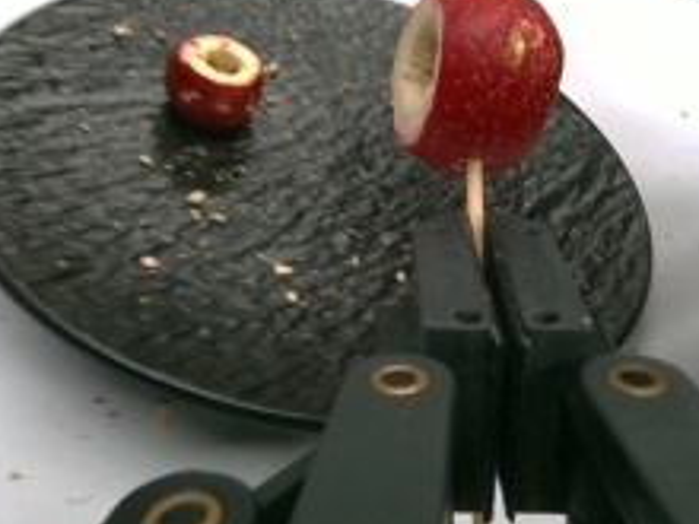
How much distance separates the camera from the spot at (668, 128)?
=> 0.316 m
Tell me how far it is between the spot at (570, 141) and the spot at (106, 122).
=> 0.158 m
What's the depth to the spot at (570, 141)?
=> 0.247 m
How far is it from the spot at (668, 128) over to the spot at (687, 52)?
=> 0.104 m
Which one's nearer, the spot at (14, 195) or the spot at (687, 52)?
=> the spot at (14, 195)
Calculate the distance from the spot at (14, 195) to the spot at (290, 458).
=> 0.092 m
